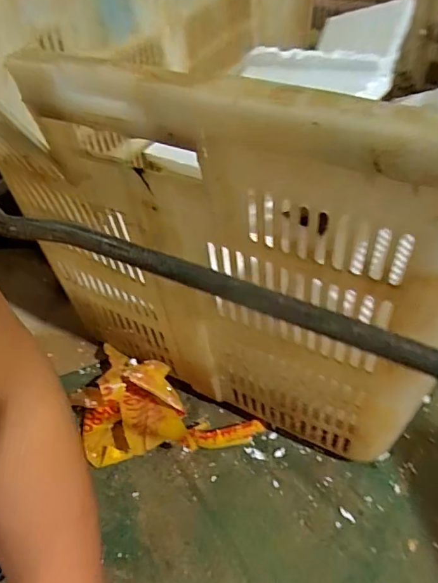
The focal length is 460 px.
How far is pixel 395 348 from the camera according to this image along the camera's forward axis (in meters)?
0.141

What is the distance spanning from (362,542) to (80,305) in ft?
1.257

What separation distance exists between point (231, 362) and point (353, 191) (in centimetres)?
22.7

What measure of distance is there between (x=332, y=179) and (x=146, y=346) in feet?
1.037

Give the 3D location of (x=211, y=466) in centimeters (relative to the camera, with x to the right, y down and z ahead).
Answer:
(-0.8, 19.2, 46.4)

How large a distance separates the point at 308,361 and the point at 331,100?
20.2 cm

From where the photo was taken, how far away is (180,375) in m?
0.499

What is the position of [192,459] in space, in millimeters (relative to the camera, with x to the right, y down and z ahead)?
(-28, 187, 471)

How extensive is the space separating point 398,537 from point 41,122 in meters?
0.436

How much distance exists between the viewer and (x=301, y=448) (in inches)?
18.50

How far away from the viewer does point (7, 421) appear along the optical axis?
237 mm

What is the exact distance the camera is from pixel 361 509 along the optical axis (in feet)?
1.369

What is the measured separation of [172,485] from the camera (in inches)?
17.81

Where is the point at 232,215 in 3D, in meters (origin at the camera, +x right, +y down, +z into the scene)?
(0.008, -0.040, 0.290)

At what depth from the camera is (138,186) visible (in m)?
0.310

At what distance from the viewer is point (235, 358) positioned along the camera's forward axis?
406 mm

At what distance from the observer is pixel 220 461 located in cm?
46.7
